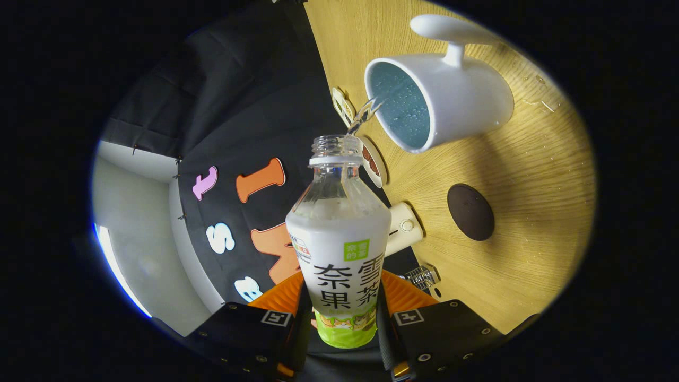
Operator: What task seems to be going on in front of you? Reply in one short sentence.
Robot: Clear liquid is being poured between a bottle and a white mug.
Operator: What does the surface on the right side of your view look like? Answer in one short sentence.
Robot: It is a light brown surface with a wood grain.
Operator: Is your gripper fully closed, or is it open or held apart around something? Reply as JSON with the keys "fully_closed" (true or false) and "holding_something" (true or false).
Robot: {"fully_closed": false, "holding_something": true}
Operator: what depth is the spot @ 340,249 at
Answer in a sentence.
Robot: Seen from the camera, the spot @ 340,249 lies at a depth of 7.9 centimetres.
